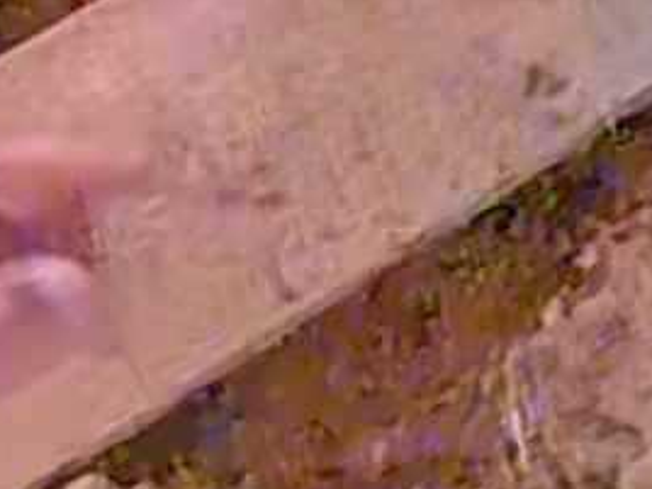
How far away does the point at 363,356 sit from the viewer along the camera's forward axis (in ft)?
1.806

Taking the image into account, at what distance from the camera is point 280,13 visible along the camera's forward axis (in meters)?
0.553

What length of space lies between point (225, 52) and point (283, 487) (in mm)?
128

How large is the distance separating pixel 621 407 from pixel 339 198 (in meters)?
0.103

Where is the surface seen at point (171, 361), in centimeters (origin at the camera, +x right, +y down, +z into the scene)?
(-4.5, 3.4, 53.8)

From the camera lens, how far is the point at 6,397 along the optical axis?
1.706 feet

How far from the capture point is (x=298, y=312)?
549 millimetres

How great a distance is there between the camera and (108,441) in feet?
1.737

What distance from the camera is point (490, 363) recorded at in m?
0.556

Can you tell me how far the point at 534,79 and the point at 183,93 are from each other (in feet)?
0.354

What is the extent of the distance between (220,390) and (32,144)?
3.49 inches

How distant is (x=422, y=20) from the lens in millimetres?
565

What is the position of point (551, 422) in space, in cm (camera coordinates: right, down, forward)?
(6.6, 5.2, 55.0)

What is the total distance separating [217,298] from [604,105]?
0.438 ft

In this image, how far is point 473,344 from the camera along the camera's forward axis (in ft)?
1.830

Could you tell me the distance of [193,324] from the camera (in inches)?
21.33

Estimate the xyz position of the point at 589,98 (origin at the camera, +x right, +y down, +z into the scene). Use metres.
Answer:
(0.080, -0.044, 0.575)
